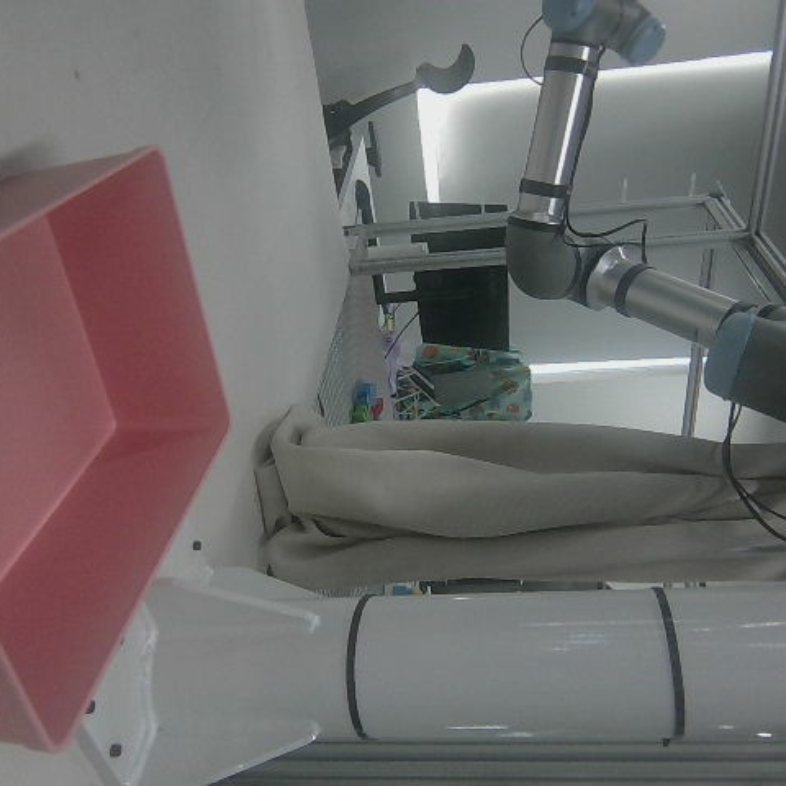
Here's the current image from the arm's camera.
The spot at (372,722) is 0.21m above the table.
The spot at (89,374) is 0.00m above the table.
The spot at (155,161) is 0.10m above the table.
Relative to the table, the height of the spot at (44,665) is 0.07m.
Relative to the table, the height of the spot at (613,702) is 0.40m.
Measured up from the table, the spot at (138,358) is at 0.04m.
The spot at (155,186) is 0.09m above the table.
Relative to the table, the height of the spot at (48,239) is 0.00m.
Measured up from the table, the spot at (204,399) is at 0.08m.
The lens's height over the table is 0.33m.
